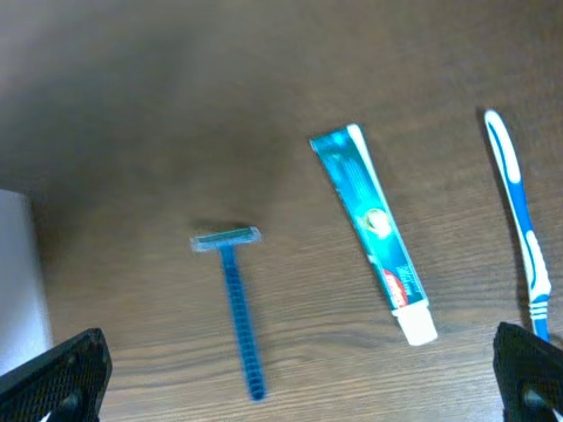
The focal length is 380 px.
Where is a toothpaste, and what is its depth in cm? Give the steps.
Position in the image: (339, 147)
Edges: (333, 132), (433, 339)
Size in pixels = sqrt((433 - 333)^2 + (339 - 132)^2) = 230 px
True size: about 14.7 cm
Distance = focal length * true size / size in pixels = 380 * 14.7 / 230 = 24.3 cm
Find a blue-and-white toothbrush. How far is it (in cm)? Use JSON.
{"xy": [537, 281], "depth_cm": 22.2}
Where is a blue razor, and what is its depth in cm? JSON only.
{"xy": [222, 240], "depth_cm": 27.5}
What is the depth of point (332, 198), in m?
0.265
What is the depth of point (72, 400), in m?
0.082
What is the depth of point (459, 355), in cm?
23.4
